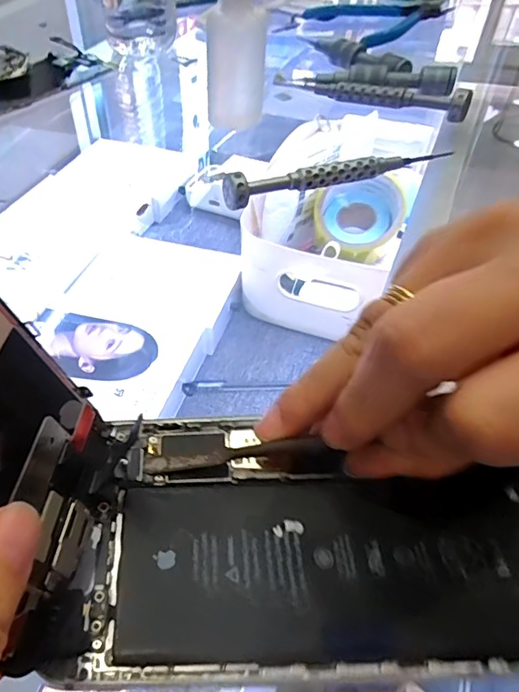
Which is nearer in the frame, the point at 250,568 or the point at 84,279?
the point at 250,568

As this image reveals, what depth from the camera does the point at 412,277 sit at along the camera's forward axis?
142 millimetres

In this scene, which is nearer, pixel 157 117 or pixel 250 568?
pixel 250 568

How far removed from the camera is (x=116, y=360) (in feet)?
1.62

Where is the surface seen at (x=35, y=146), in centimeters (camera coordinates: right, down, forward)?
(-36.7, -31.8, 78.7)

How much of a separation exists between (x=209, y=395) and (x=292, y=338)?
0.12 metres

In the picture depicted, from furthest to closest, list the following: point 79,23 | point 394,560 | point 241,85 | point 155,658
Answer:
point 79,23 → point 241,85 → point 394,560 → point 155,658

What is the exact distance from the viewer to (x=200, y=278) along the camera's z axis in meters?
0.61

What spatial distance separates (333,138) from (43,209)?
395 mm

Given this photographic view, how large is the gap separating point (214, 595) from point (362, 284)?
0.41 meters

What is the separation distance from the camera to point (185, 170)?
2.490ft

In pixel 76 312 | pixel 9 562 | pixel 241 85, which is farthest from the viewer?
pixel 76 312

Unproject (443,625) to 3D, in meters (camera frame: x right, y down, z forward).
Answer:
(0.044, 0.070, 0.133)

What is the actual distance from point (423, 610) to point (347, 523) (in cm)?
2.7

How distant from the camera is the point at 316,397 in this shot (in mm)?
152

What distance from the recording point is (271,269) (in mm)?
536

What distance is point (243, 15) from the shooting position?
0.30 m

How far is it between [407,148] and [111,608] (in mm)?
664

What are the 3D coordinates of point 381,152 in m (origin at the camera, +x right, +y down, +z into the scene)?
(0.145, -0.243, 0.694)

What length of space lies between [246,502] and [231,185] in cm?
16.6

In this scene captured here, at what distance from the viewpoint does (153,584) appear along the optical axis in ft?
0.44

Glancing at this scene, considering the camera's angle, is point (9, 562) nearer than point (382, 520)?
Yes

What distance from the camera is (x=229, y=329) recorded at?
590 millimetres
